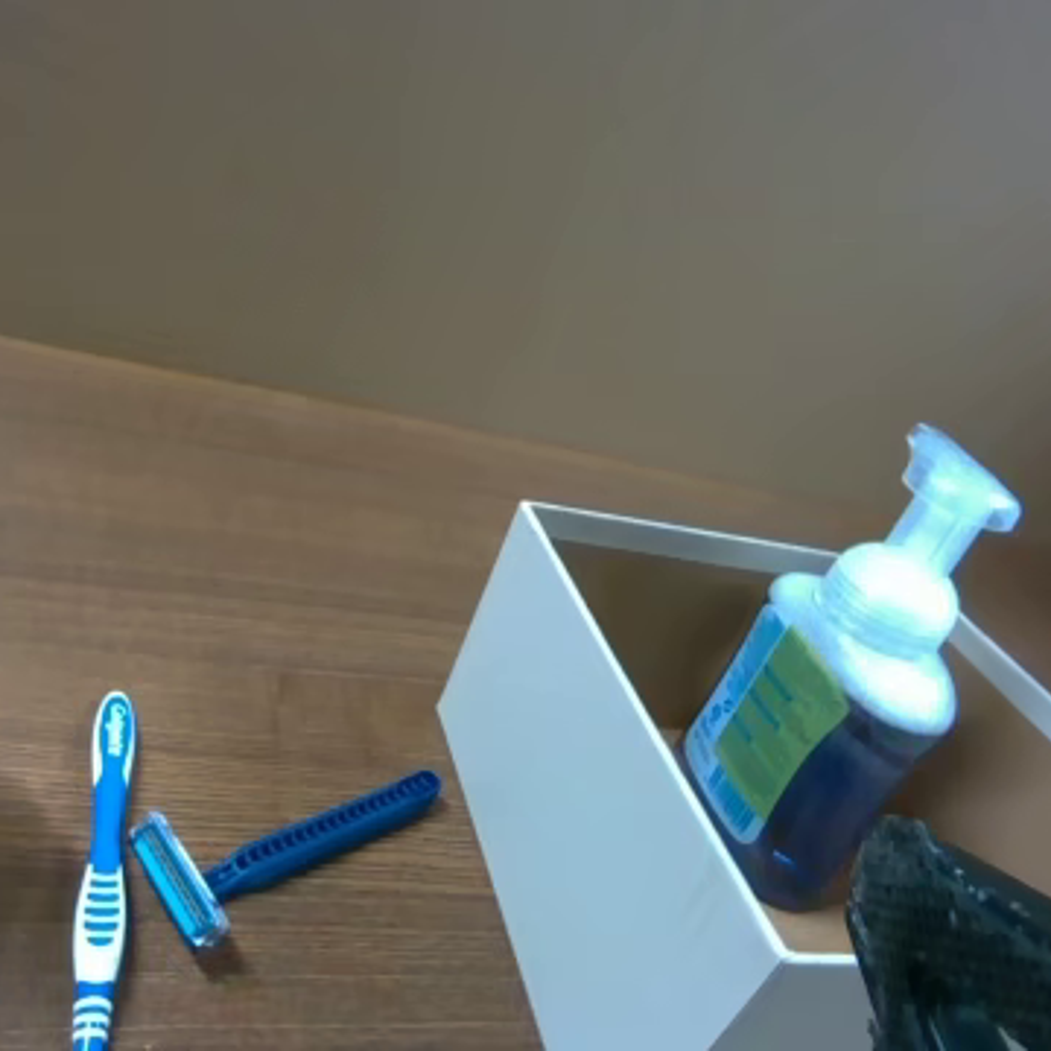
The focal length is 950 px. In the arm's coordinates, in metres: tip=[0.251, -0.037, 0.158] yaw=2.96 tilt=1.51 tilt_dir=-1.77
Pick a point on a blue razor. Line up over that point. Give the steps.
Blue razor: at (389, 807)
Going straight down, the gripper lands: below the picture
Gap right in the picture ≈ 0.042 m
Gap up in the picture ≈ 0.168 m
Picture right, in the arm's axes = (cos(yaw), sin(yaw)) = (cos(2.96), sin(2.96)) = (-0.984, 0.181)
Picture up, in the arm's axes = (-sin(yaw), cos(yaw)) = (-0.181, -0.984)
Move = gap right × picture right + gap up × picture up = 0.042 × (-0.984, 0.181) + 0.168 × (-0.181, -0.984) = (-0.072, -0.158) m
New position = tip + move = (0.251, -0.037) + (-0.072, -0.158) = (0.179, -0.195) m
Length of the move = √((-0.072)² + (-0.158)²) = 0.174 m
Lined up already (within 0.02 m)? 0.174 ≥ 0.02, so no
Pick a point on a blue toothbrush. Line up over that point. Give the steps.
Blue toothbrush: at (118, 734)
Going straight down, the gripper lands: below the picture
Gap right in the picture ≈ -0.053 m
Gap up in the picture ≈ 0.175 m
Picture right, in the arm's axes = (cos(yaw), sin(yaw)) = (cos(2.96), sin(2.96)) = (-0.984, 0.181)
Picture up, in the arm's axes = (-sin(yaw), cos(yaw)) = (-0.181, -0.984)
Move = gap right × picture right + gap up × picture up = -0.053 × (-0.984, 0.181) + 0.175 × (-0.181, -0.984) = (0.020, -0.182) m
New position = tip + move = (0.251, -0.037) + (0.020, -0.182) = (0.271, -0.219) m
Length of the move = √(0.020² + (-0.182)²) = 0.183 m
Lined up already (within 0.02 m)? 0.183 ≥ 0.02, so no
